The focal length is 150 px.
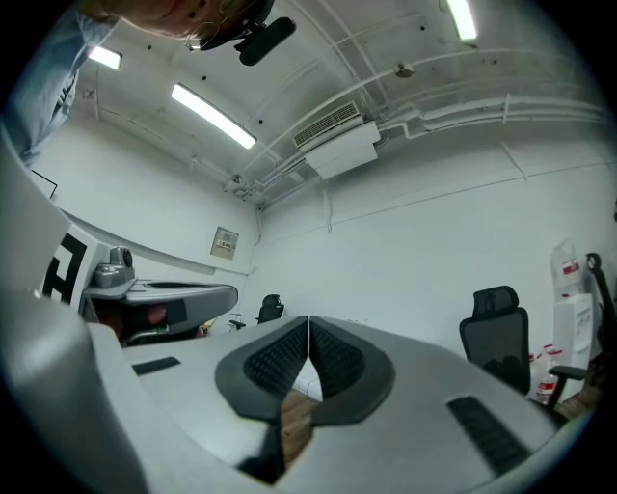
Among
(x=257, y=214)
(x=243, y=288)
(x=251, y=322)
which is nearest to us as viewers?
(x=251, y=322)

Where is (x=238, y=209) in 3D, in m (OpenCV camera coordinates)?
(-1.333, -0.637, 2.409)

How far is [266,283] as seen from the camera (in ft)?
6.28

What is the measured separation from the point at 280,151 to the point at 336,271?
5.621 ft

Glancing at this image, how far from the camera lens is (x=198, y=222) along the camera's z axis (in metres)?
1.84

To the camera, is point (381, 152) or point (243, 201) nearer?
point (381, 152)

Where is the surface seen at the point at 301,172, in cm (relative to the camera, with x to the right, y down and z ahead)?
(-17.2, -108.2, 201.8)

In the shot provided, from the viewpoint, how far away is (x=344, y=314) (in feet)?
3.71

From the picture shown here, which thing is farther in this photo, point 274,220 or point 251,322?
point 274,220

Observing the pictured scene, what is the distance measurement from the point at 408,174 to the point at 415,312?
1169 mm

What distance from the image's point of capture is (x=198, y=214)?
6.074ft

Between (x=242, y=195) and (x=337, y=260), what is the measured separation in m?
2.13

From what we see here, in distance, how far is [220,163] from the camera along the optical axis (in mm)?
1830

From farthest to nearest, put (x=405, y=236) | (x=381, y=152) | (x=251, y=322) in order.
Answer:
(x=251, y=322)
(x=381, y=152)
(x=405, y=236)

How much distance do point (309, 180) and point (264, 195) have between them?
0.99 meters

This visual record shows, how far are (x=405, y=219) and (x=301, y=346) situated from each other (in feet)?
4.14

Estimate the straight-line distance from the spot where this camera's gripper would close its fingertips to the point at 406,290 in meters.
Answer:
1.08

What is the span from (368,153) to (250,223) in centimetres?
219.3

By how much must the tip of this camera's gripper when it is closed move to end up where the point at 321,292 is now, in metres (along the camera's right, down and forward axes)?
(0.089, 0.396, 1.229)

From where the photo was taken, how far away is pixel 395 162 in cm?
124.4

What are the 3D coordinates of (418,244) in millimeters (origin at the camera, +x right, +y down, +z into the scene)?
(788, -5, 945)

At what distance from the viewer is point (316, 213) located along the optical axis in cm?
173.7

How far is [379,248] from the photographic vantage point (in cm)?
113.2

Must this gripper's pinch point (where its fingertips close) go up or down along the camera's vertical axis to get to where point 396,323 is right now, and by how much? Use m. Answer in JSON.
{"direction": "down", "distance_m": 0.493}

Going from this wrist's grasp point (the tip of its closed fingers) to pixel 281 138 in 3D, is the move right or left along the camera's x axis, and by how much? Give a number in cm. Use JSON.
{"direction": "left", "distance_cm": 38.4}

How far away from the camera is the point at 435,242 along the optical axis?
0.87 m

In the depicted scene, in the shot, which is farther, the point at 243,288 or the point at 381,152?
the point at 243,288
